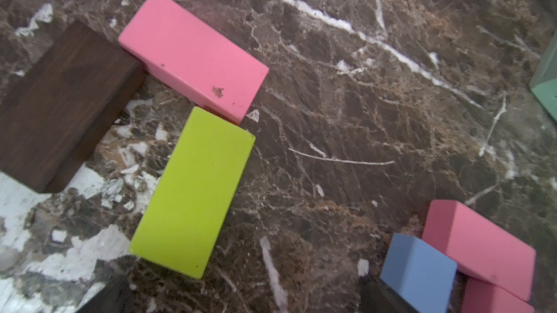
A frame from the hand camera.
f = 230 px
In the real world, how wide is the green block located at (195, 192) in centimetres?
Around 3.0 cm across.
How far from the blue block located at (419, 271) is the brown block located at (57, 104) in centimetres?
About 17.4 cm, straight-line.
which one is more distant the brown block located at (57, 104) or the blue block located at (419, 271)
Looks like the blue block.
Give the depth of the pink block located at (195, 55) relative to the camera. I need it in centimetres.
Maybe 10.3 cm.
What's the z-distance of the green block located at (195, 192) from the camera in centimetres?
Somewhere near 9.6 cm.
